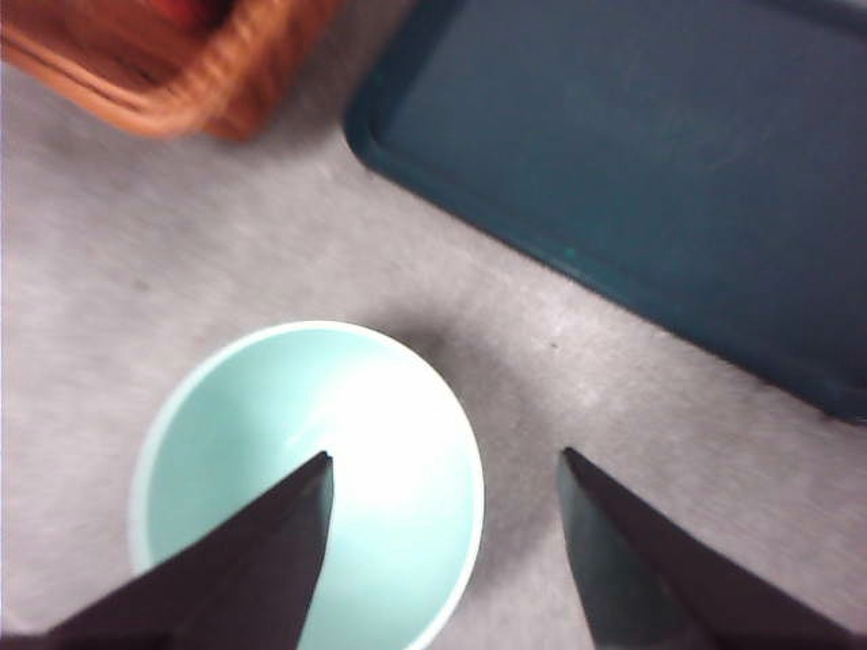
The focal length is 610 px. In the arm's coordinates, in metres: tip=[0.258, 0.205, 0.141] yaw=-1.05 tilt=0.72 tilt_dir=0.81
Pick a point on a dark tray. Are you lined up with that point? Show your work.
Dark tray: pixel (664, 148)
Spot straight below the gripper: (521, 495)
Error right in the image ≈ 0.065 m
Error up in the image ≈ 0.141 m
Image right, in the arm's axes = (cos(yaw), sin(yaw)) = (cos(-1.05), sin(-1.05)) = (0.498, -0.867)
Image up, in the arm's axes = (-sin(yaw), cos(yaw)) = (0.867, 0.498)
Move = error right × image right + error up × image up = 0.065 × (0.498, -0.867) + 0.141 × (0.867, 0.498) = (0.155, 0.014) m
Goal = tip + move = (0.258, 0.205) + (0.155, 0.014) = (0.413, 0.219) m
Length of the move = √(0.155² + 0.014²) = 0.156 m
Lined up (within 0.02 m)? 0.156 ≥ 0.02, so no
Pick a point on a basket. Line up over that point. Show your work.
Basket: pixel (233, 67)
Spot straight below the gripper: (521, 495)
Error right in the image ≈ -0.101 m
Error up in the image ≈ 0.161 m
Image right, in the arm's axes = (cos(yaw), sin(yaw)) = (cos(-1.05), sin(-1.05)) = (0.498, -0.867)
Image up, in the arm's axes = (-sin(yaw), cos(yaw)) = (0.867, 0.498)
Move = error right × image right + error up × image up = -0.101 × (0.498, -0.867) + 0.161 × (0.867, 0.498) = (0.089, 0.168) m
Goal = tip + move = (0.258, 0.205) + (0.089, 0.168) = (0.347, 0.373) m
Length of the move = √(0.089² + 0.168²) = 0.190 m
Lined up to begin with (within 0.02 m)? 0.190 ≥ 0.02, so no
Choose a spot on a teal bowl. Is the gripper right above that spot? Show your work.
Teal bowl: pixel (293, 392)
Spot straight below the gripper: (521, 495)
Error right in the image ≈ -0.088 m
Error up in the image ≈ 0.039 m
Image right, in the arm's axes = (cos(yaw), sin(yaw)) = (cos(-1.05), sin(-1.05)) = (0.498, -0.867)
Image up, in the arm's axes = (-sin(yaw), cos(yaw)) = (0.867, 0.498)
Move = error right × image right + error up × image up = -0.088 × (0.498, -0.867) + 0.039 × (0.867, 0.498) = (-0.010, 0.096) m
Goal = tip + move = (0.258, 0.205) + (-0.010, 0.096) = (0.248, 0.301) m
Length of the move = √((-0.010)² + 0.096²) = 0.097 m
Lined up (within 0.02 m)? 0.097 ≥ 0.02, so no
